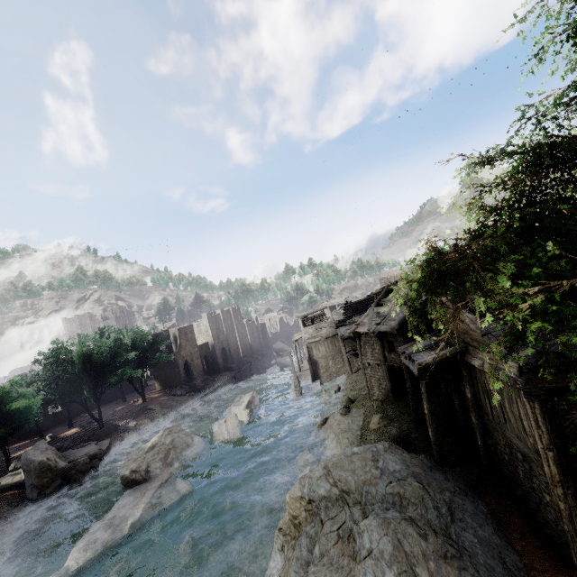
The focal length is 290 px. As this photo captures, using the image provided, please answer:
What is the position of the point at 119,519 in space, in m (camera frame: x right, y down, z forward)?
(-10.69, 14.63, 18.25)

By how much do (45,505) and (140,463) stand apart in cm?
792

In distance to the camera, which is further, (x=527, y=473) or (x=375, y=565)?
(x=527, y=473)

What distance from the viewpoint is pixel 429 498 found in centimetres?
1080

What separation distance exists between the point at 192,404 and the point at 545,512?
1647 inches

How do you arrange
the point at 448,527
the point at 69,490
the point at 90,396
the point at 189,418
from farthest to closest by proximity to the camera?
the point at 189,418 → the point at 90,396 → the point at 69,490 → the point at 448,527

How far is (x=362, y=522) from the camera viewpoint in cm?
995

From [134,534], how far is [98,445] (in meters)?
16.1

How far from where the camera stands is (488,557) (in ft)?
28.7

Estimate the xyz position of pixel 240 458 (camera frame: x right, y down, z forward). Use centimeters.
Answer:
(-421, 1485, 2520)

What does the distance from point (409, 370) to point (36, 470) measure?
29.6 meters

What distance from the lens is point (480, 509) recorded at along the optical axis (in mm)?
10836

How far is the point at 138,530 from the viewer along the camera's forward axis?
18.5m

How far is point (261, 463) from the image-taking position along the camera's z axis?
23125 mm

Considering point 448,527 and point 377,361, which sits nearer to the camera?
point 448,527

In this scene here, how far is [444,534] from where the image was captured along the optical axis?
935 centimetres

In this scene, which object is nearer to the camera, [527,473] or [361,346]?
[527,473]

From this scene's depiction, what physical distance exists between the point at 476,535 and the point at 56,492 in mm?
30056

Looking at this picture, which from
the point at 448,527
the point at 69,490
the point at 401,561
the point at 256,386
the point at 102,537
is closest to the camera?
the point at 401,561

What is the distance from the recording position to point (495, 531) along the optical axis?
986 centimetres

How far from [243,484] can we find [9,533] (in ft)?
52.2

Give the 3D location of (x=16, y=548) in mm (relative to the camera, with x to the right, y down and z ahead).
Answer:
(-17269, 16524, 18328)

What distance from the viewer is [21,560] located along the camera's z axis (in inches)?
687
